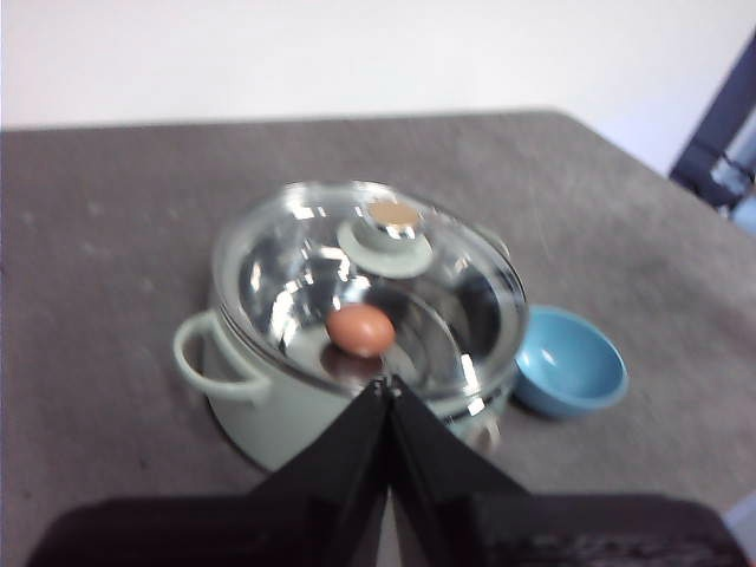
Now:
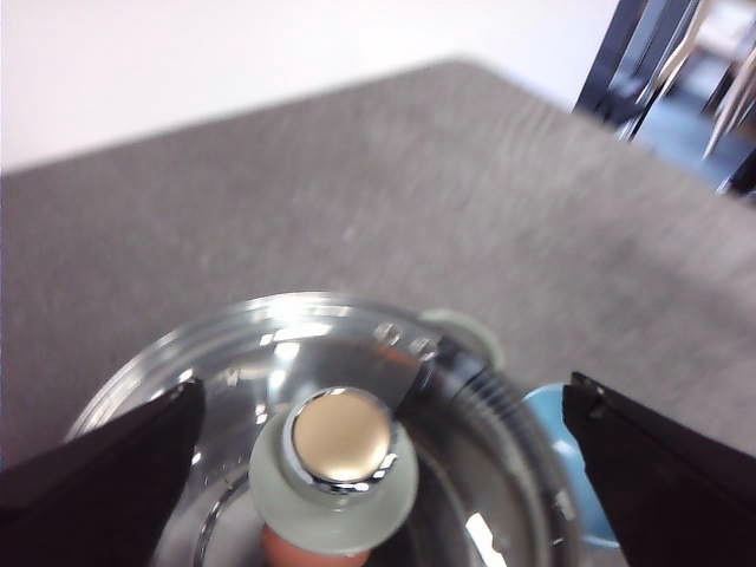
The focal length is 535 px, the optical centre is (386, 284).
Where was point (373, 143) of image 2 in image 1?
[462, 154]
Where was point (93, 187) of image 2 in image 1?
[252, 141]
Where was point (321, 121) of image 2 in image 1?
[424, 132]
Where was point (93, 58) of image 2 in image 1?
[274, 52]
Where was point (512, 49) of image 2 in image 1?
[603, 113]
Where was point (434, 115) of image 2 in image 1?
[517, 144]
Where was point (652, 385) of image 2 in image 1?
[645, 354]
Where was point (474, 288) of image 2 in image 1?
[515, 260]
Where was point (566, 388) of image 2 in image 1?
on the gripper
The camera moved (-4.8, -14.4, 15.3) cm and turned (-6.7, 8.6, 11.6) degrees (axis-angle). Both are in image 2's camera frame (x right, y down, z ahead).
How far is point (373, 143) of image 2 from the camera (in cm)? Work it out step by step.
Same point in image 1: (462, 154)
Lens distortion: small
Corrected for the turn = (462, 154) rotated by (6.7, -8.6, -11.6) degrees = (348, 82)
Disparity in y = 82 − 143 = -61 px
Pixels from centre = 82 − 284 = -202 px
Depth = (focal length × move down − pixels from centre × move ahead) ÷ disparity = (535 × (-14.4) − (-202) × 15.3) ÷ (-61) = (-7704 − (-3090.6)) ÷ (-61) = -4613.4 ÷ (-61) = 75.6 cm
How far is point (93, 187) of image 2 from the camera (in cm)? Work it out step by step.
Same point in image 1: (252, 141)
Lens distortion: small
Corrected for the turn = (252, 141) rotated by (6.7, -8.6, -11.6) degrees = (120, 103)
Disparity in y = 103 − 187 = -84 px
Pixels from centre = 103 − 284 = -181 px
Depth = (focal length × move down − pixels from centre × move ahead) ÷ disparity = (535 × (-14.4) − (-181) × 15.3) ÷ (-84) = (-7704 − (-2769.3)) ÷ (-84) = -4934.7 ÷ (-84) = 58.7 cm
